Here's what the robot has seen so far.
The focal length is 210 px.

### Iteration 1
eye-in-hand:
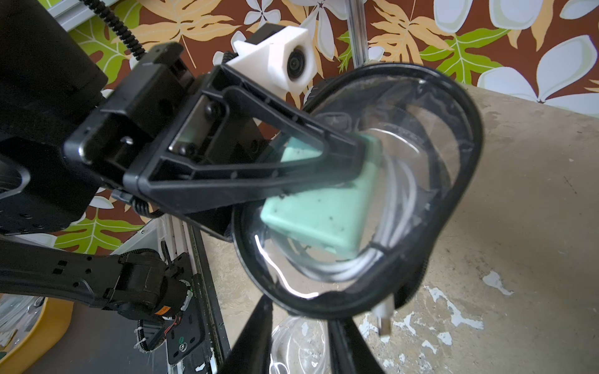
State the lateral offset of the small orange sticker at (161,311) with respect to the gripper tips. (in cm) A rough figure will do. Left: 25 cm.
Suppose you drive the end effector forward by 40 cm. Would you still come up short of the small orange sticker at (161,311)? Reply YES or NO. NO.

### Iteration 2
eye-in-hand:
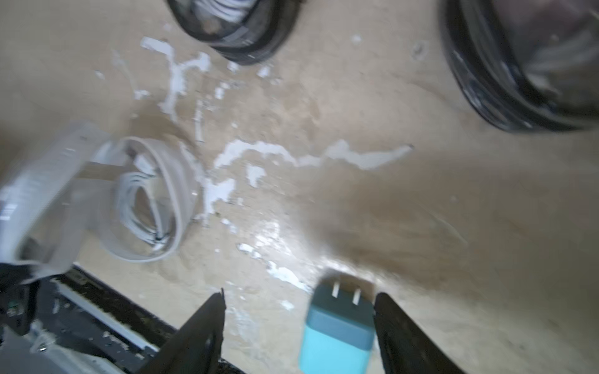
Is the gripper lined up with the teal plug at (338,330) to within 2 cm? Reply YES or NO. NO.
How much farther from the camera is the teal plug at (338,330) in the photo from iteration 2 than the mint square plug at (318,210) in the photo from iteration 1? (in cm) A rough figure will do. 4 cm.
